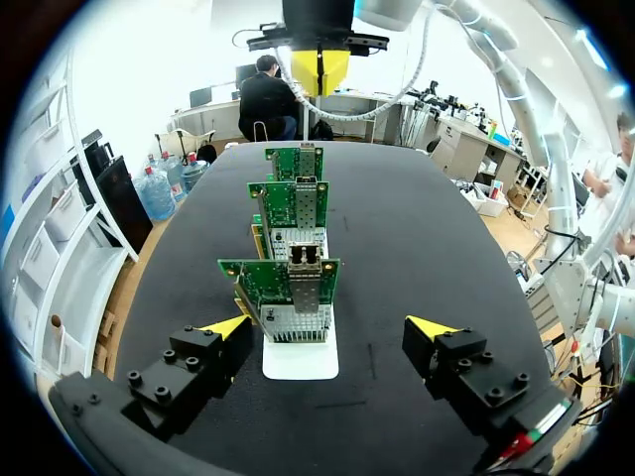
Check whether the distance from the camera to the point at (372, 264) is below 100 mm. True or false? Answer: False
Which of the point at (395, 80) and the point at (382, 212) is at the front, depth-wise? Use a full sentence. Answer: Of the point at (395, 80) and the point at (382, 212), the shallower in depth is the point at (382, 212).
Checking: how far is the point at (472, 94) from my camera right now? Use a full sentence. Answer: Seen from the camera, the point at (472, 94) lies at a depth of 1930 mm.
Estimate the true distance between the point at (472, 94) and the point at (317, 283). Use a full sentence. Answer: Going straight from the point at (472, 94) to the point at (317, 283) covers 3598 mm.
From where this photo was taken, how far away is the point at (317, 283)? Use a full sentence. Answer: As far as I can tell, the point at (317, 283) is 99 mm from the camera.
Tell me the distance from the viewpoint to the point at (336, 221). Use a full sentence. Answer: The estimated depth of the point at (336, 221) from the camera is 357 mm.
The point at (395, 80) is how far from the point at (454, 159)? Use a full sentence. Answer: The estimated distance from the point at (395, 80) to the point at (454, 159) is 1491 mm.
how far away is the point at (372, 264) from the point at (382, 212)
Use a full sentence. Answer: The distance of the point at (382, 212) from the point at (372, 264) is about 129 mm.
